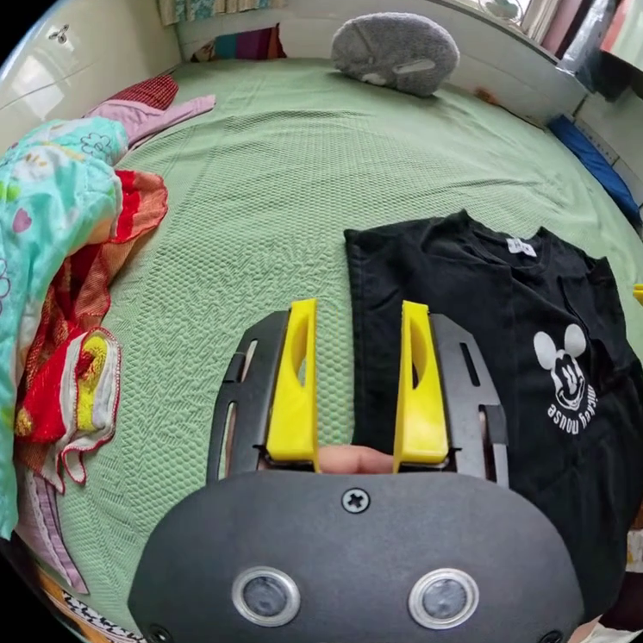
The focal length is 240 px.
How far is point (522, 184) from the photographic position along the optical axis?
0.394 meters

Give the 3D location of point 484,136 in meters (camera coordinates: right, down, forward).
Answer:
(0.483, -0.585, 0.503)

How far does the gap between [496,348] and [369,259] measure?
0.578ft

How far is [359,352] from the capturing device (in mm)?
218

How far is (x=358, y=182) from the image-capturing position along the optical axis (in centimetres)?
32.2

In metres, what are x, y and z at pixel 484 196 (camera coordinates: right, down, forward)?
(0.287, -0.228, 0.335)

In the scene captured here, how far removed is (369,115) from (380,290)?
50.7 centimetres

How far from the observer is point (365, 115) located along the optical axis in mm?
443

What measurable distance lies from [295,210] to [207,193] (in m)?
0.149

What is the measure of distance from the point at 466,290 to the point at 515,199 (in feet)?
1.088

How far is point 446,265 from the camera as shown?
258 mm

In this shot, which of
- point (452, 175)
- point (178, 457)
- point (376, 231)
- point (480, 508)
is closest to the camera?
point (480, 508)

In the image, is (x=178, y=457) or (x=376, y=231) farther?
(x=376, y=231)

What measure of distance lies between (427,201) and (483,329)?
209mm

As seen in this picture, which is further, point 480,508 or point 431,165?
point 431,165

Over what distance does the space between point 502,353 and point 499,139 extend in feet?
2.620

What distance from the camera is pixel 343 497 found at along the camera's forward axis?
0.155 ft

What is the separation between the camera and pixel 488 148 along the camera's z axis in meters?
0.462

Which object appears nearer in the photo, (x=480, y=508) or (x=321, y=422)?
(x=480, y=508)

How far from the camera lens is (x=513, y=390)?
0.203 metres

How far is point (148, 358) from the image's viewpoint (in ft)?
0.721

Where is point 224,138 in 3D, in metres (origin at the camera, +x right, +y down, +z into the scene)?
(-0.208, -0.358, 0.386)

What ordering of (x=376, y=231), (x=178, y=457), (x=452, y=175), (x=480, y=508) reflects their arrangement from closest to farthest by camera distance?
(x=480, y=508) → (x=178, y=457) → (x=376, y=231) → (x=452, y=175)
